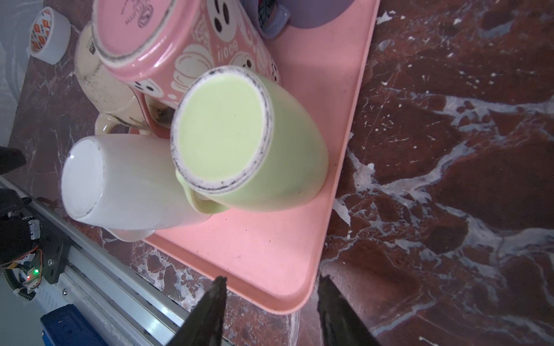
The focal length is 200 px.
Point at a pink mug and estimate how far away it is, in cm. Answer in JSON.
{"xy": [160, 41], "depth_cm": 9.7}
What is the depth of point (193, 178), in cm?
9.4
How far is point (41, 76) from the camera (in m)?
0.409
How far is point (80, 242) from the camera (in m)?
0.304
